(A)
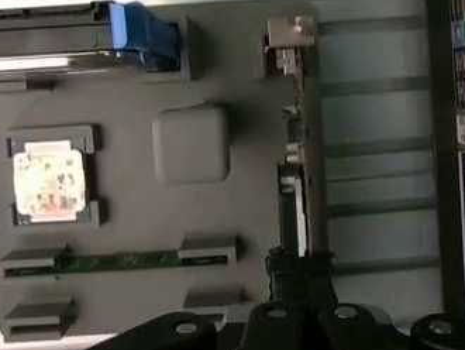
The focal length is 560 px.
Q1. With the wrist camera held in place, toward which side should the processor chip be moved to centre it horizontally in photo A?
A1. right

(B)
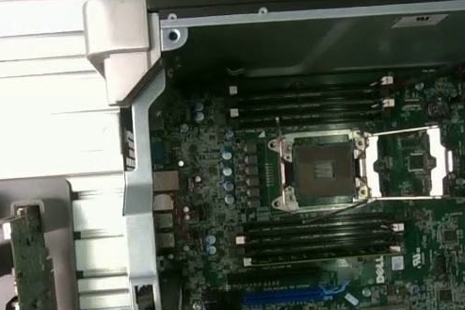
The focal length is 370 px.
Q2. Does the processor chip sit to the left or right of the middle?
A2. right

